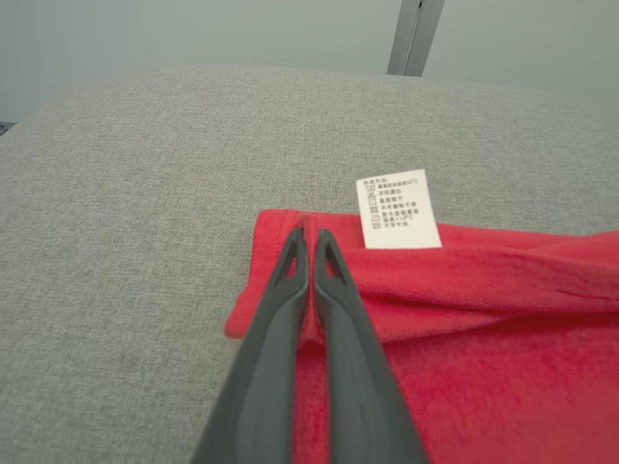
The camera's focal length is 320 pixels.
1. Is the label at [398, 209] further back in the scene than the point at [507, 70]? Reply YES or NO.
NO
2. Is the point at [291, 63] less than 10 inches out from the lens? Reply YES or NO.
NO
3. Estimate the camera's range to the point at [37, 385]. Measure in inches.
4.7 inches
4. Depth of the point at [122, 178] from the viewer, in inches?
7.8 inches
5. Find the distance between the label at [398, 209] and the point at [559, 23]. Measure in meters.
0.715 meters
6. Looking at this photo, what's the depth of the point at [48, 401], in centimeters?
11.5 centimeters
